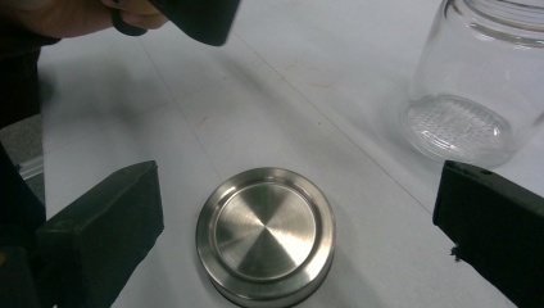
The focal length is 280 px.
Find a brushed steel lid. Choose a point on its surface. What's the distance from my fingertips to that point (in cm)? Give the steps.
Where the fingertips would meet: pixel (293, 170), depth ≈ 11.2 cm
Brushed steel lid: pixel (264, 227), depth ≈ 14.3 cm
Forward = object depth - fingertip depth = 14.3 - 11.2 = 3.1 cm
Right of the fingertips ≈ -1.2 cm
Down from the fingertips ≈ 3.1 cm
Total distance = √(forward² + right² + down²) = √(3.1² + (-1.2)² + 3.1²) = 4.5 cm
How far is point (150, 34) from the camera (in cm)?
31.7
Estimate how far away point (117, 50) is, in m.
0.30
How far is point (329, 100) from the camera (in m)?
0.23
